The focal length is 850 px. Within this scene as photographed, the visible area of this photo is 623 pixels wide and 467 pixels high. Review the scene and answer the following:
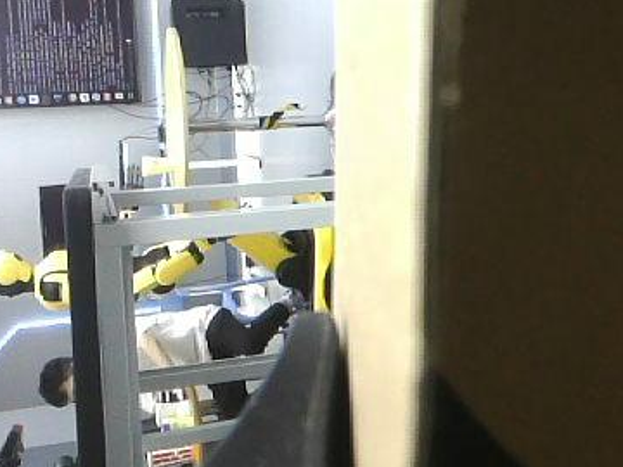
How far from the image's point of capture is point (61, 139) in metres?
4.71

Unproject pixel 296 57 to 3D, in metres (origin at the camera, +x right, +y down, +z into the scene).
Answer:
(-0.064, -0.759, 3.640)

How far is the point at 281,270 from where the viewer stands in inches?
129.83

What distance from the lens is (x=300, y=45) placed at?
356.9 cm

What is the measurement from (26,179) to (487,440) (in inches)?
193.21

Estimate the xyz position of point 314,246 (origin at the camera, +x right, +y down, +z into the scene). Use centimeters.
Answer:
(1.0, 4.8, 326.7)

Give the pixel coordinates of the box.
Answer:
[391, 35]

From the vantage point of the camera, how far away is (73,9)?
4.54 meters

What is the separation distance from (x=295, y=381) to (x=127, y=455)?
5.177 feet

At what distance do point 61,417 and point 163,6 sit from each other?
2373 millimetres

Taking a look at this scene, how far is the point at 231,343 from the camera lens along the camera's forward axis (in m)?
3.56

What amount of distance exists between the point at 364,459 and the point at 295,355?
0.01m

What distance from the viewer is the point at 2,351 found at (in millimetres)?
4906

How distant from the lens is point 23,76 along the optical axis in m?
4.59

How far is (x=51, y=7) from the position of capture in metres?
4.53
